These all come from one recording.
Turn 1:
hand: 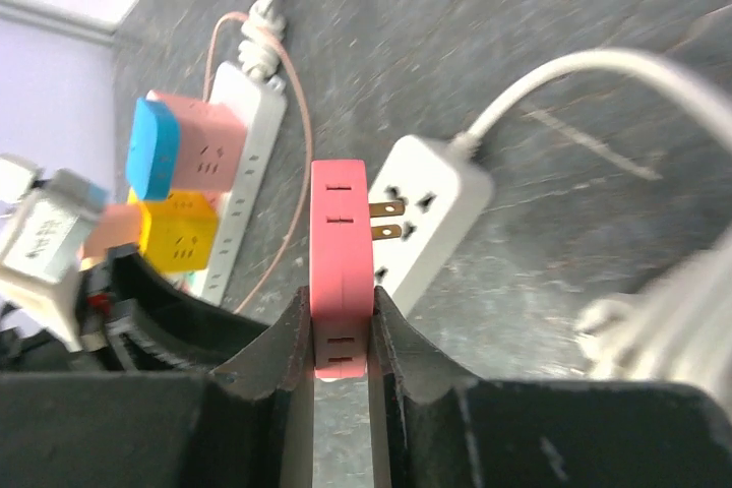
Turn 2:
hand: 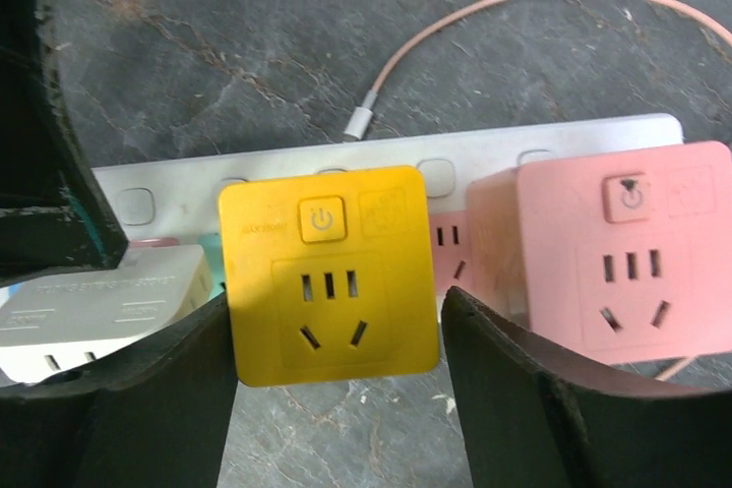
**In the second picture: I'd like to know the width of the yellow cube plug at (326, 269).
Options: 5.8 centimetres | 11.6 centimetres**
5.8 centimetres

